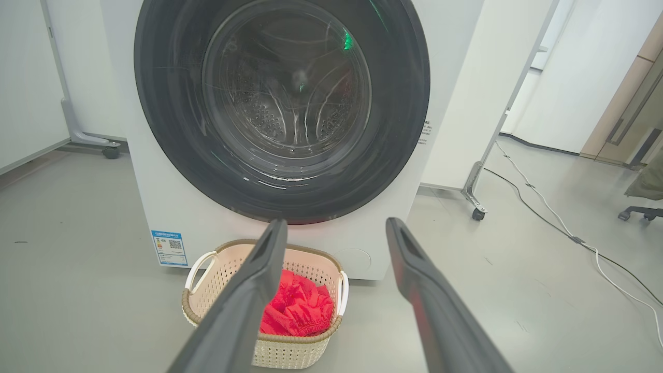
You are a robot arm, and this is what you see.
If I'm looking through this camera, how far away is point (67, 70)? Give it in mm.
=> 769
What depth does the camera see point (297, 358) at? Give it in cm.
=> 39.6
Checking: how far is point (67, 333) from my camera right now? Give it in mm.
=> 397
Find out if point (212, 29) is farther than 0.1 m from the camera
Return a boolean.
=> True
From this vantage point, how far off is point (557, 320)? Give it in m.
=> 0.578
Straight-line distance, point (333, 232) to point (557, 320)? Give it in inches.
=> 23.0
